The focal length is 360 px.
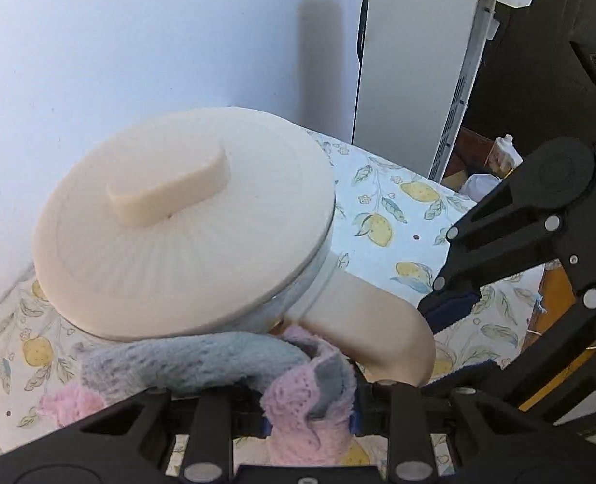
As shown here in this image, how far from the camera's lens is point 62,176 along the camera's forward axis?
1.157ft

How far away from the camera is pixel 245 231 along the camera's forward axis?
132mm

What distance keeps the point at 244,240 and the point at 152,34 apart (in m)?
0.389

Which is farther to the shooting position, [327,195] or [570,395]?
[327,195]

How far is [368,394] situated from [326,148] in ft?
1.241

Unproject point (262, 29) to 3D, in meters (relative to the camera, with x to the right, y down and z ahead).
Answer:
(-0.060, -0.354, 0.524)

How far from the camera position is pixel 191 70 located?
0.451 m

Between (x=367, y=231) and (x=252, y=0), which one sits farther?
(x=252, y=0)

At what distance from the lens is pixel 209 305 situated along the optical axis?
0.113 metres

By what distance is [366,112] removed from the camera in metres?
0.606

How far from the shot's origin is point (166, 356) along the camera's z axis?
93mm

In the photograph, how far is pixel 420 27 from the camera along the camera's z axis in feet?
1.423

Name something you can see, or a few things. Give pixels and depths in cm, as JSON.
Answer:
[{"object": "handle", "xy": [373, 329], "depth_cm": 14.4}, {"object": "cream ribbed lid", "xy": [184, 223], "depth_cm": 13.5}, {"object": "white appliance", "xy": [426, 69], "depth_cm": 47.8}]

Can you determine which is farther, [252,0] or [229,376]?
[252,0]

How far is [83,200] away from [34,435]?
0.768ft

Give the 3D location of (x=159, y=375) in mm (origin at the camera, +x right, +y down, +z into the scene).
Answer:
(-40, 37, 92)

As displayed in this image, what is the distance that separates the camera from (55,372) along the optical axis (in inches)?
10.12

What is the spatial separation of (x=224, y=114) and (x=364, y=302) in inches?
4.84
